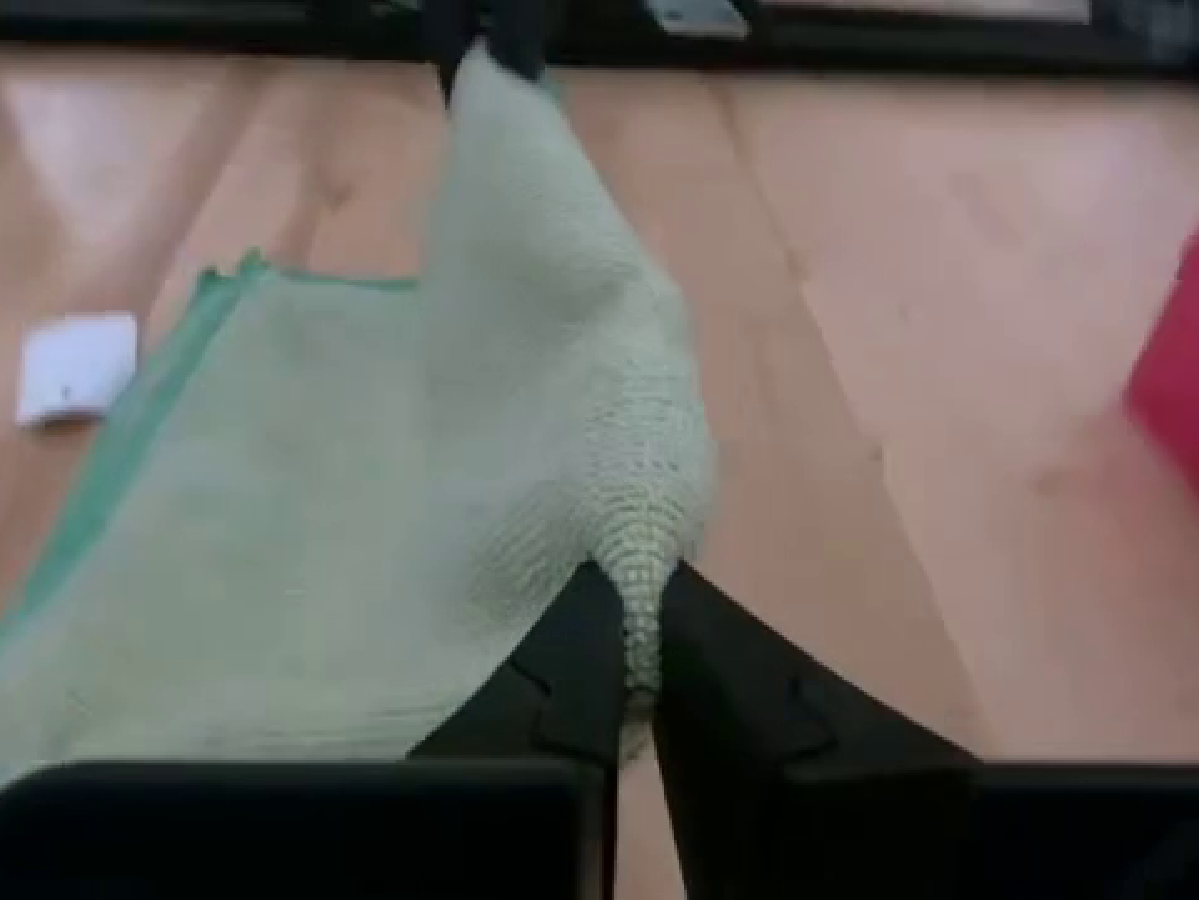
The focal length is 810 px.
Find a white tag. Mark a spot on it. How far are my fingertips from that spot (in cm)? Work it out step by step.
Where the fingertips would meet: at (626, 593), depth ≈ 10.9 cm
White tag: at (81, 351), depth ≈ 26.2 cm
Ahead = object depth - fingertip depth = 26.2 - 10.9 = 15.3 cm
Right of the fingertips ≈ -16.2 cm
Down from the fingertips ≈ -5.2 cm
Distance = √(ahead² + right² + down²) = √(15.3² + (-16.2)² + (-5.2)²) = 22.9 cm
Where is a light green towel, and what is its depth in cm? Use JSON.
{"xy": [385, 446], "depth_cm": 23.0}
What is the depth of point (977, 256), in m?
0.333
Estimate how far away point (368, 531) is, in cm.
20.8
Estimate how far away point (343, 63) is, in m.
0.441
